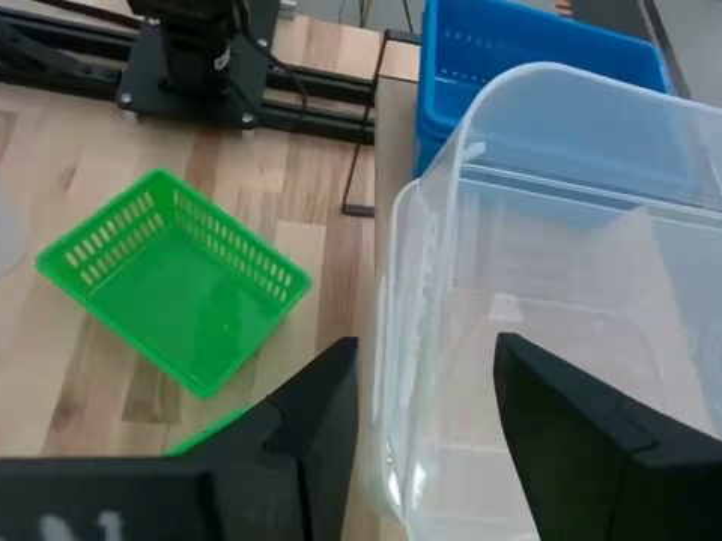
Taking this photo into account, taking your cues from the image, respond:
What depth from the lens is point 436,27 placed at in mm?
280

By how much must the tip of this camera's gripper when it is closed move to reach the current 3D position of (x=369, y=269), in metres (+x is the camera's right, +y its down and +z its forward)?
(-0.007, -0.019, 0.339)

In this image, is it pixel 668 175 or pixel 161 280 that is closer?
pixel 668 175

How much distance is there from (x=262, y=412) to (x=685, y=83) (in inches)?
110.85

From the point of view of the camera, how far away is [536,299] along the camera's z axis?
0.267 meters

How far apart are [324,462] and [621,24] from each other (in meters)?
2.838

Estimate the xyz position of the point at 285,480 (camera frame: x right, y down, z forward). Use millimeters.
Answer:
(-8, 22, 53)

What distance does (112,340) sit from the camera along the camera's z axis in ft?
1.242

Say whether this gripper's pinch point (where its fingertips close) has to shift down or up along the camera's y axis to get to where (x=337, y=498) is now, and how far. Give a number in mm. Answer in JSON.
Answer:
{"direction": "down", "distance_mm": 19}

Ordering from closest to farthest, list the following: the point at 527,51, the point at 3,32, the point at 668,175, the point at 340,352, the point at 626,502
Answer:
1. the point at 626,502
2. the point at 340,352
3. the point at 668,175
4. the point at 527,51
5. the point at 3,32

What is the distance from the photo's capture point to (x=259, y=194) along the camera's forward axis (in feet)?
1.517

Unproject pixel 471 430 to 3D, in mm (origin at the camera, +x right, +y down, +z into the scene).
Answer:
(55, 79, 240)

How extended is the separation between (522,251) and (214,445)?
235 millimetres

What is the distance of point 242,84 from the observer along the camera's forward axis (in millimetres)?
481

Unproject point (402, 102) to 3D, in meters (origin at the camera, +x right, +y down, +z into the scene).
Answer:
(0.029, -0.117, 0.340)

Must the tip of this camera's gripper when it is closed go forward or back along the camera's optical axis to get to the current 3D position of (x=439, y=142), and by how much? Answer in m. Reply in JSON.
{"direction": "forward", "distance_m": 0.141}

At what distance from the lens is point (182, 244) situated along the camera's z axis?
42.3cm

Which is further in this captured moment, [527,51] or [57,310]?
[57,310]

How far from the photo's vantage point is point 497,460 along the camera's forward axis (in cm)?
23.9

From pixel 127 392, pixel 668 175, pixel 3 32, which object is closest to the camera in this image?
pixel 668 175

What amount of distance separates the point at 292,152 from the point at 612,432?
462mm

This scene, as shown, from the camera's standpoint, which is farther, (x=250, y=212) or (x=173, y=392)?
(x=250, y=212)

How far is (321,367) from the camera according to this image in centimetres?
8.7

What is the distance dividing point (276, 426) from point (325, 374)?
0.061 ft

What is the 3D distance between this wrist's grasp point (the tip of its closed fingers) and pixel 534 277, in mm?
179

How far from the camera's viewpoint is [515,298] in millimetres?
266

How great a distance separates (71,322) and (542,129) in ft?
1.172
